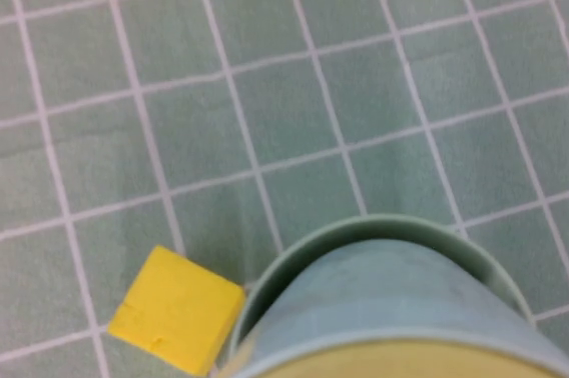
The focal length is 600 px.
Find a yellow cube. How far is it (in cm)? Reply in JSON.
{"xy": [178, 310], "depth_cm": 22.7}
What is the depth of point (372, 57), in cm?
30.2
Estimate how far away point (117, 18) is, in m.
0.290
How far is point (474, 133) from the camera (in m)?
0.301
